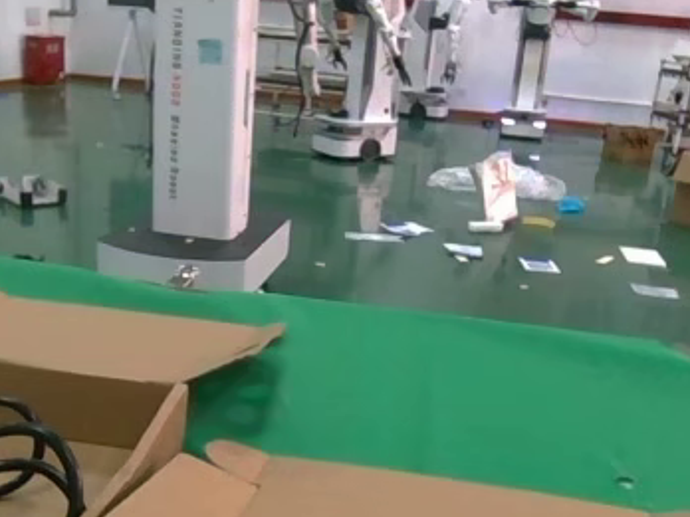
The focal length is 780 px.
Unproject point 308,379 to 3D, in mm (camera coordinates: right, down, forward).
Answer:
(-30, 98, 621)

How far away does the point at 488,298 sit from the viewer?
3196mm

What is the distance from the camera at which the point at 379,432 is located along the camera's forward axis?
0.551 meters

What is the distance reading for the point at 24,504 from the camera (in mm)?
438

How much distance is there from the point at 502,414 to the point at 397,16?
18.282 feet

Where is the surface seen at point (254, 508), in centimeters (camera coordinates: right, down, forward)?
(-4.9, 13.7, 41.7)

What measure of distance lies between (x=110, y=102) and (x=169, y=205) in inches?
200.85

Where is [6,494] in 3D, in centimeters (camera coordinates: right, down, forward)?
(-19.8, 13.8, 44.4)

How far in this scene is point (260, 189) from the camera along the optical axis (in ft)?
15.408

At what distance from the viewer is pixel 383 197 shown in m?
4.719

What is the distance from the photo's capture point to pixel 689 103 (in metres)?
5.826

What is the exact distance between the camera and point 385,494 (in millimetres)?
456

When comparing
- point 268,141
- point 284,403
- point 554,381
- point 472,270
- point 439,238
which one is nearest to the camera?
point 284,403

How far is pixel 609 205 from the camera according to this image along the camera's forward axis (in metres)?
5.001

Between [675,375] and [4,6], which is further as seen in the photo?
[4,6]

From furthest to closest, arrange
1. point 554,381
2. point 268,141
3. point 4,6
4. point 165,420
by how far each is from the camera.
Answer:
1. point 4,6
2. point 268,141
3. point 554,381
4. point 165,420

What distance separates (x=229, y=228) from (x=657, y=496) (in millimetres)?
2253

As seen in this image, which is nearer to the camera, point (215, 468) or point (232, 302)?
point (215, 468)

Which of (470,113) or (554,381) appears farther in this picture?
(470,113)

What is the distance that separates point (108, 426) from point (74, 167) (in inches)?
183.69

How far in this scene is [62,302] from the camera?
0.735 m

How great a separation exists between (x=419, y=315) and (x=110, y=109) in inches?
260.01

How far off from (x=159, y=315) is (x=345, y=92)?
5141 mm
